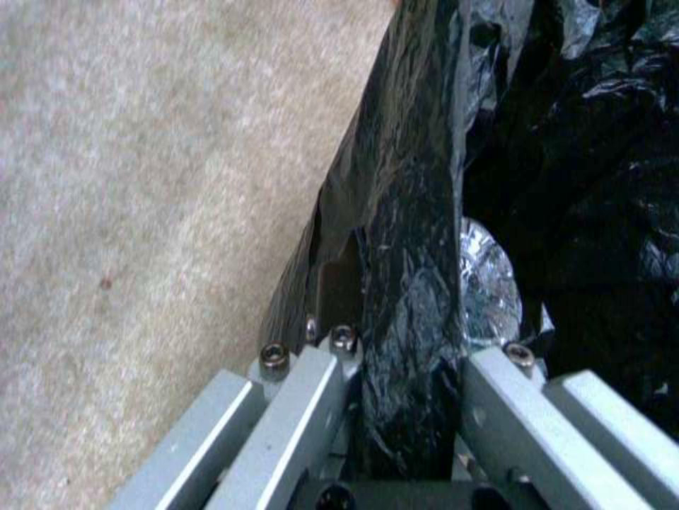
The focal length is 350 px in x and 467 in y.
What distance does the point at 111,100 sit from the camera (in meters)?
0.324

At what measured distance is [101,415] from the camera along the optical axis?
274 millimetres

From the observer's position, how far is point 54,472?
25.5cm

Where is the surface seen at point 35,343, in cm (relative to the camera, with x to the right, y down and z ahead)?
(-23.6, 5.2, 26.6)

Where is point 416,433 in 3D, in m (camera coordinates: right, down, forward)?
(0.019, 0.033, 0.084)

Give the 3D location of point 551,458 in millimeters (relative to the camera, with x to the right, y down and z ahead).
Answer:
(38, 27, 61)

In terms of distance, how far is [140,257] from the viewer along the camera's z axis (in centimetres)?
30.8

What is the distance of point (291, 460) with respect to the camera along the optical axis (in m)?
0.064

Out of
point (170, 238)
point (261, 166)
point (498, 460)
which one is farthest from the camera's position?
point (261, 166)

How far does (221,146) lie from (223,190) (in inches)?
1.48

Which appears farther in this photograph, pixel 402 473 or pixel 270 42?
pixel 270 42

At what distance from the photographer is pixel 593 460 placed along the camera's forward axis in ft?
0.198

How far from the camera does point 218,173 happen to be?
13.89 inches

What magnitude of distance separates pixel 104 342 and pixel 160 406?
0.200ft

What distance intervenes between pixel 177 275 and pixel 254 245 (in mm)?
75

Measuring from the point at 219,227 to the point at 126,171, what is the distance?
0.294 feet

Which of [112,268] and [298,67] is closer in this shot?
[112,268]

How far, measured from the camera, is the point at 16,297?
0.875 feet

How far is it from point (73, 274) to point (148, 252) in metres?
0.057

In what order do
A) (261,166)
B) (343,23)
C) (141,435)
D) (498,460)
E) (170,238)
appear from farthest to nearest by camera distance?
(343,23)
(261,166)
(170,238)
(141,435)
(498,460)

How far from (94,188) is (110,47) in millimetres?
111

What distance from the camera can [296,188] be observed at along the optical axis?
15.17 inches

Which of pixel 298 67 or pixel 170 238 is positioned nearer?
pixel 170 238
